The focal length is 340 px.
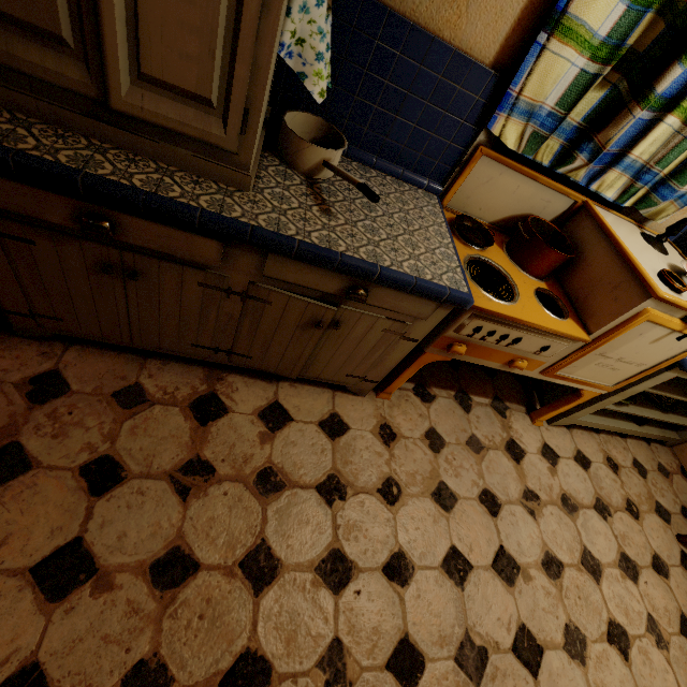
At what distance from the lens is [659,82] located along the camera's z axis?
1.14 m

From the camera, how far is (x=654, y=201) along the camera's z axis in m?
1.54

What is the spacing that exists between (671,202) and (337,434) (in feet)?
6.07

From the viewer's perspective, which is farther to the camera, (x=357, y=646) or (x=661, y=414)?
(x=661, y=414)

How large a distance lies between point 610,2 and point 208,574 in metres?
2.17

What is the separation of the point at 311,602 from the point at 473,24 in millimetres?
2000

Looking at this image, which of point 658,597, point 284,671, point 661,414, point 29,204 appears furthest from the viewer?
point 661,414

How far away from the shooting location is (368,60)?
115 centimetres

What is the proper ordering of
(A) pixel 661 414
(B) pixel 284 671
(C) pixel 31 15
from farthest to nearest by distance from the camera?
(A) pixel 661 414 > (B) pixel 284 671 > (C) pixel 31 15

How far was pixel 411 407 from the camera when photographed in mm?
1853

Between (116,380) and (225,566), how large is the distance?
80 centimetres

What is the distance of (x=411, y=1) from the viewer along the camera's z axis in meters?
1.06

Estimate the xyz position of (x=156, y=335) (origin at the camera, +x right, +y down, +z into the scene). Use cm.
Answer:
(-71, -3, 130)

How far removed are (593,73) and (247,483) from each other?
6.24ft

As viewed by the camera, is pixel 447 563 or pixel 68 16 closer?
pixel 68 16

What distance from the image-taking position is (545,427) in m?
2.19

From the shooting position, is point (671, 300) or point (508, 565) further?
point (508, 565)

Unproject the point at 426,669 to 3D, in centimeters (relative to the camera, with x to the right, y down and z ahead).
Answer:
(29, 115, 121)

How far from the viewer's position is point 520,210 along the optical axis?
160cm

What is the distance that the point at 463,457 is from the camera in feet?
5.90

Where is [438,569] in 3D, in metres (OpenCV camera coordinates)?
(0.39, 0.94, 1.43)

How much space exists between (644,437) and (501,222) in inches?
85.8

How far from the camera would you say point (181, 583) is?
1086 mm
